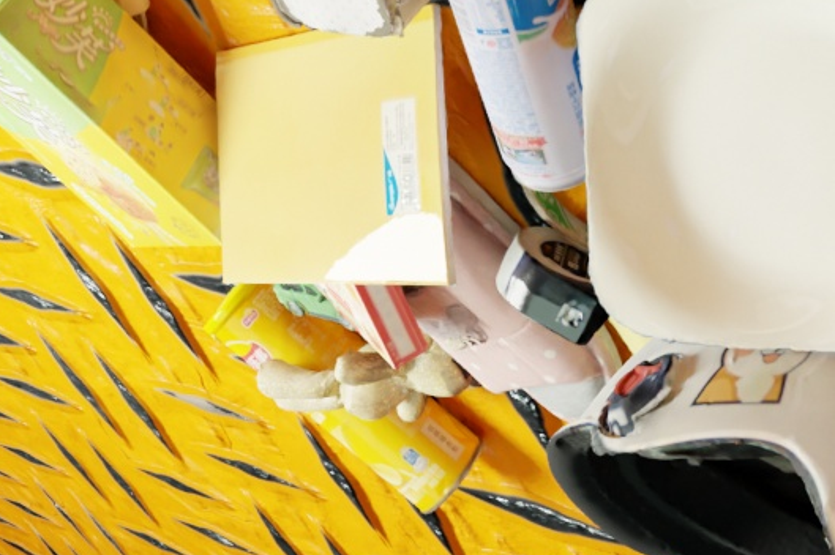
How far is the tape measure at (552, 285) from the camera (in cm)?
78.6
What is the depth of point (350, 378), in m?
0.942
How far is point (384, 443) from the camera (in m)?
1.019
